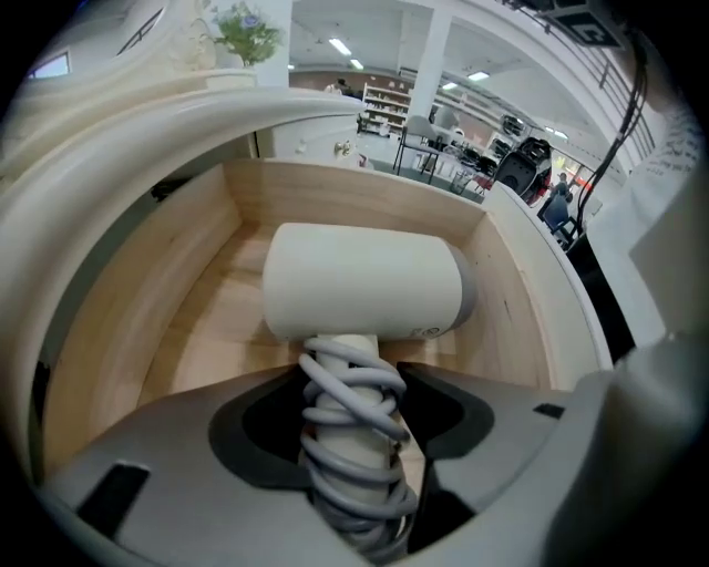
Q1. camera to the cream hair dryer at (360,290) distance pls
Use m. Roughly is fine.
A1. 0.07 meters.

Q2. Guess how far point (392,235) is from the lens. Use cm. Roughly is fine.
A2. 9 centimeters.

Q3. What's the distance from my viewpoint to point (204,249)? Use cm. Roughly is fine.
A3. 13 centimeters.

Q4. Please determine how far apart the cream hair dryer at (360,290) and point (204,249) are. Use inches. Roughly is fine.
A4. 6 inches.

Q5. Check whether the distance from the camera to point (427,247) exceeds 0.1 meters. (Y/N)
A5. N.

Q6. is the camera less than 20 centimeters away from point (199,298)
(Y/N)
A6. Y.

